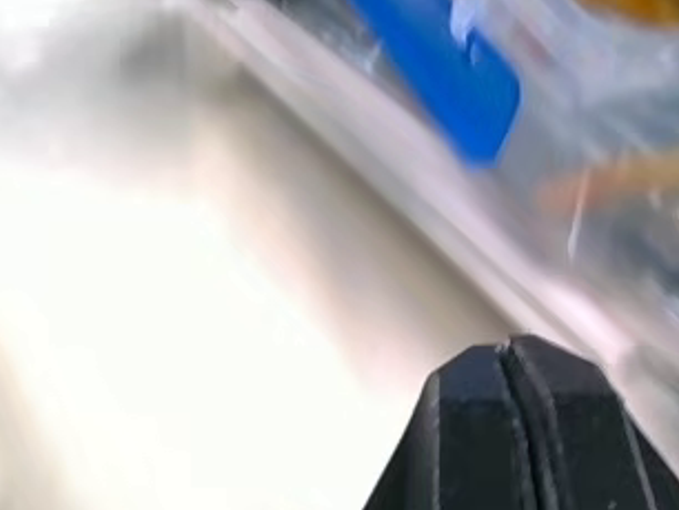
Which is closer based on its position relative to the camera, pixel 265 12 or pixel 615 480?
pixel 615 480

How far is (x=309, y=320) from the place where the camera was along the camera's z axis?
24.5 cm

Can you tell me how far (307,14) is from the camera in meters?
0.327

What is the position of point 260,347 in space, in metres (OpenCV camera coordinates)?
(-0.020, 0.025, 0.237)

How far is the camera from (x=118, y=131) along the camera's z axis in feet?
1.079

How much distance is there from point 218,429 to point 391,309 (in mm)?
62

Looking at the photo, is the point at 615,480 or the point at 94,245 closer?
the point at 615,480

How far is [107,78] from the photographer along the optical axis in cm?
35.8

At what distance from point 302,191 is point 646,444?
0.235m

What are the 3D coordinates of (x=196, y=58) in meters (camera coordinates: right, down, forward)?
(-0.057, -0.079, 0.373)

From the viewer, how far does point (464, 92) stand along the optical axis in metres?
0.219

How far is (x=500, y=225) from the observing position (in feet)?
0.739

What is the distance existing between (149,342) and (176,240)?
0.048 m

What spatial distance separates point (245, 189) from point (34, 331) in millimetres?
90

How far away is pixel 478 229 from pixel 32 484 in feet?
0.392

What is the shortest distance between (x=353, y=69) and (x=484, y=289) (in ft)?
0.345

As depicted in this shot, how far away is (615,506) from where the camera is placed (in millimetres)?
62

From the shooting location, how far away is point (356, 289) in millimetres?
256

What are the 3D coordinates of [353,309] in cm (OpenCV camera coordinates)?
(0.5, 1.5, 24.8)

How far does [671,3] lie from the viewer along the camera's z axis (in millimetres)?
299
